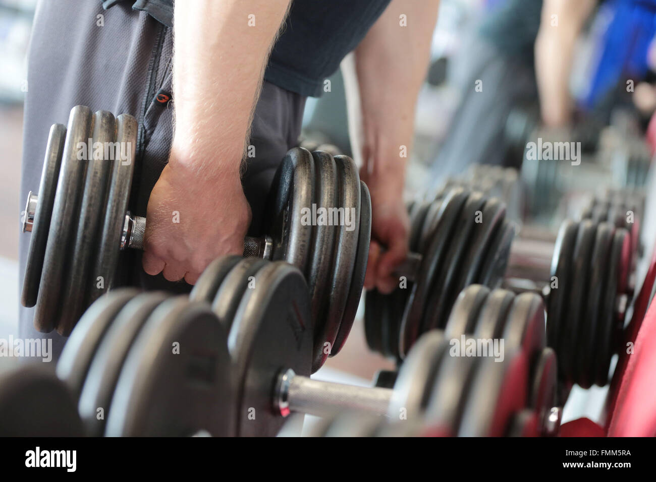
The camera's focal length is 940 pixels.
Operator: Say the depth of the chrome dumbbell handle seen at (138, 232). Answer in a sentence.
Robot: The camera is separated from the chrome dumbbell handle seen at (138, 232) by 0.896 meters.
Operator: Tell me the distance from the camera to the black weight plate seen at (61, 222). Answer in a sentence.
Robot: The scene depth at the black weight plate seen at (61, 222) is 0.829 meters.
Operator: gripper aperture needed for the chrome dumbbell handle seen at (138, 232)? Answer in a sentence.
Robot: A gripper closing on the chrome dumbbell handle seen at (138, 232) needs an opening of about 0.028 meters.
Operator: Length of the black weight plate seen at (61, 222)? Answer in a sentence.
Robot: The maximum extent of the black weight plate seen at (61, 222) is roughly 0.204 meters.
